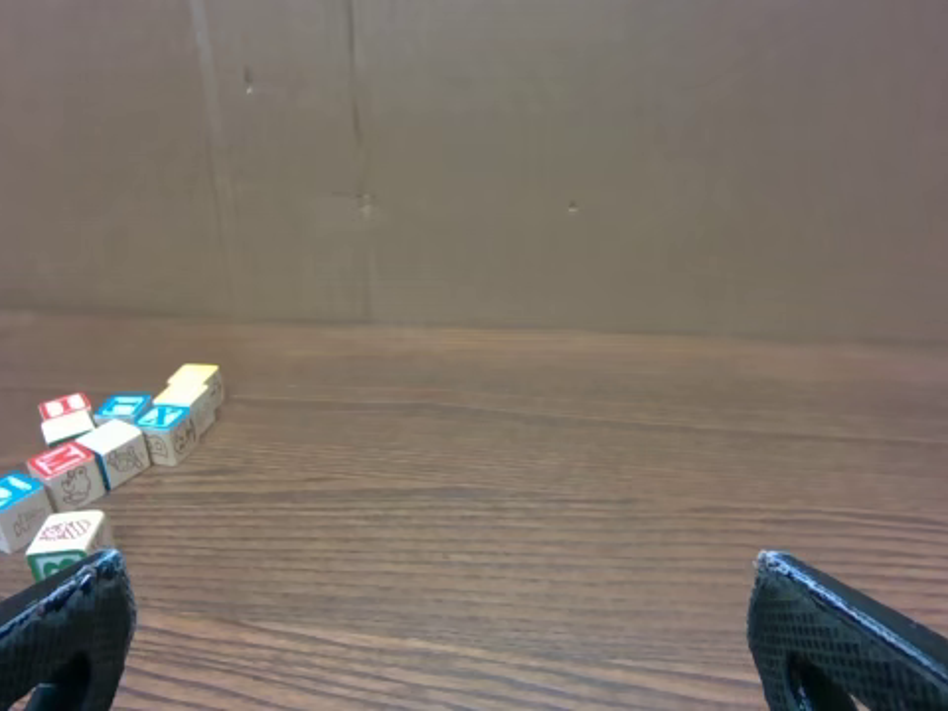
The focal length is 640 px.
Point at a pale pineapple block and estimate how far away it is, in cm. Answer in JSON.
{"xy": [115, 441], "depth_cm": 41.6}
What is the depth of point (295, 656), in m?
0.30
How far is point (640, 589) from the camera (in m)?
0.33
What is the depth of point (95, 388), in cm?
54.8
